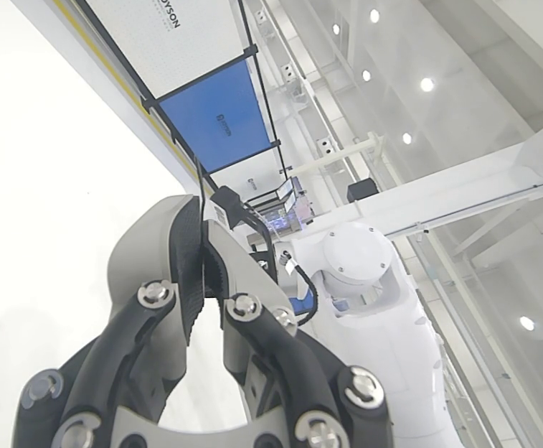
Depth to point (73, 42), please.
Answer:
Roughly 177.5 centimetres
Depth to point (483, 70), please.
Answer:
Roughly 415.6 centimetres
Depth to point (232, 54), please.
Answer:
Roughly 251.9 centimetres
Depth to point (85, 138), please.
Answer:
Roughly 39.2 centimetres
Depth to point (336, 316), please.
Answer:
Roughly 40.0 centimetres
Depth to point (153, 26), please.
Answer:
Roughly 214.0 centimetres
